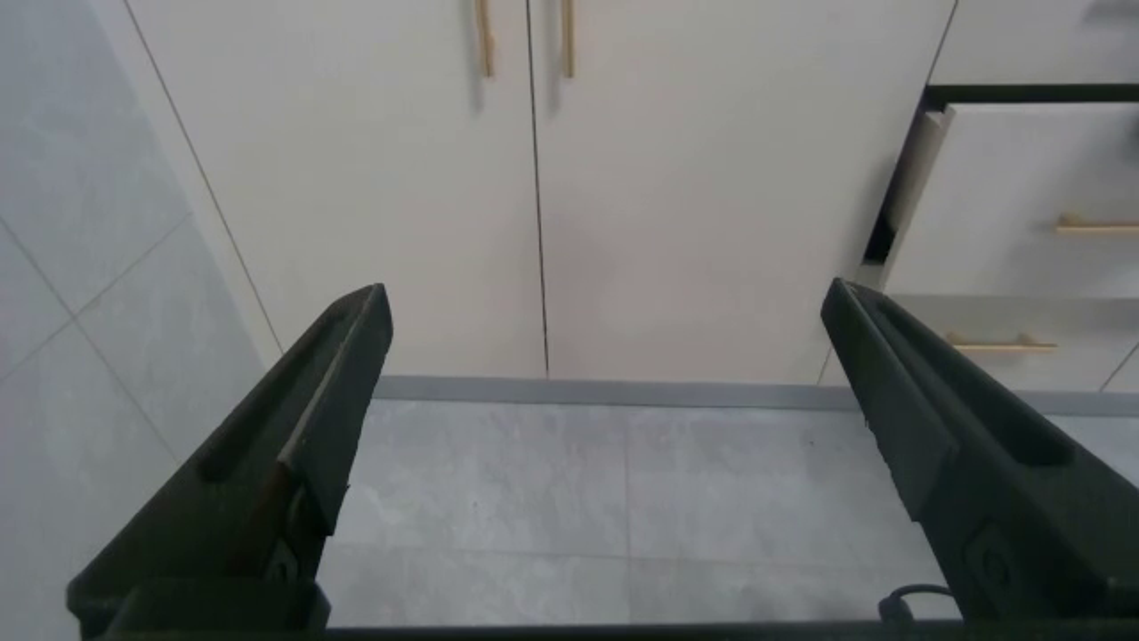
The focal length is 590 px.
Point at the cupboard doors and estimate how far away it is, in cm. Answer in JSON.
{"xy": [714, 178], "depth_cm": 65.1}
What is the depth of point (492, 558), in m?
0.782
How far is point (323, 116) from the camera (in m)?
0.612
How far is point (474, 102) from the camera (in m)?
0.602
